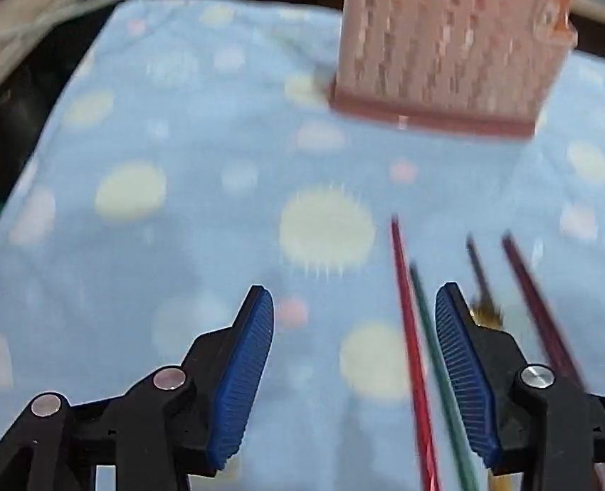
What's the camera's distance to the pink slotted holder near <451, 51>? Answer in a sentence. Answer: I'd say 28.3 centimeters.
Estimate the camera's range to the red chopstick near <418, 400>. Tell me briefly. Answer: Roughly 21.9 centimeters.
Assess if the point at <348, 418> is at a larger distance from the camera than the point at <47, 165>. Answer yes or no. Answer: No.
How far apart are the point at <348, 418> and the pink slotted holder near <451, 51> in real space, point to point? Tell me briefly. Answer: Around 25.5 centimeters.
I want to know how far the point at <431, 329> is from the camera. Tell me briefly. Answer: About 24.4 centimeters from the camera.
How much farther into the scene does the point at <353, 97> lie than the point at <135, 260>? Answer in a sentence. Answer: It's 7.5 centimeters deeper.
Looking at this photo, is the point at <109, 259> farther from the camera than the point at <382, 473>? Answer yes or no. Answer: Yes.
